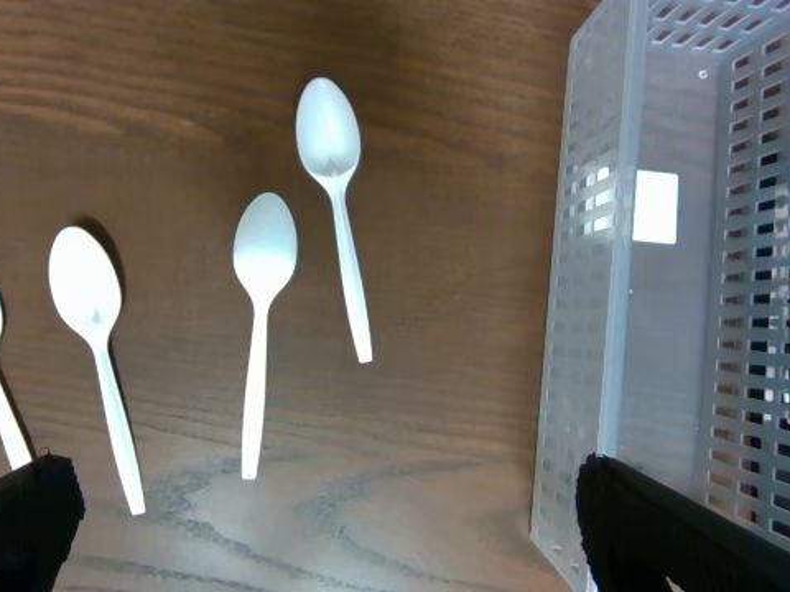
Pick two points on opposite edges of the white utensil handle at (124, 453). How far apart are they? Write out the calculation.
Real size ≈ 9.9 cm
Edges: (103, 348), (137, 513)
Apparent size = √((137 - 103)² + (513 - 348)²) = 168 px
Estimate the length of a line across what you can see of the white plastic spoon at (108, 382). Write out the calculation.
Real size ≈ 17.0 cm
Edges: (69, 226), (141, 512)
Apparent size = √((141 - 69)² + (512 - 226)²) = 295 px
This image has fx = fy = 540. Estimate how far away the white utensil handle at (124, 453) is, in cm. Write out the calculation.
Distance from the camera = focal length × real size / apparent size = 540 × 9.9 / 168 = 31.8 cm
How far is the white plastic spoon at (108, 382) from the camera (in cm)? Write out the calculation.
Distance from the camera = focal length × real size / apparent size = 540 × 17.0 / 295 = 31.1 cm
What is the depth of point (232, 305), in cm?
31.8
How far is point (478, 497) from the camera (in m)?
0.322
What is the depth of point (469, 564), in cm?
32.0
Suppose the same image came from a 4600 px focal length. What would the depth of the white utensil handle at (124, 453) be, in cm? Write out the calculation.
Distance from the camera = focal length × real size / apparent size = 4600 × 9.9 / 168 = 271.1 cm
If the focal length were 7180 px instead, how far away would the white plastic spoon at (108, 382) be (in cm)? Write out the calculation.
Distance from the camera = focal length × real size / apparent size = 7180 × 17.0 / 295 = 413.8 cm
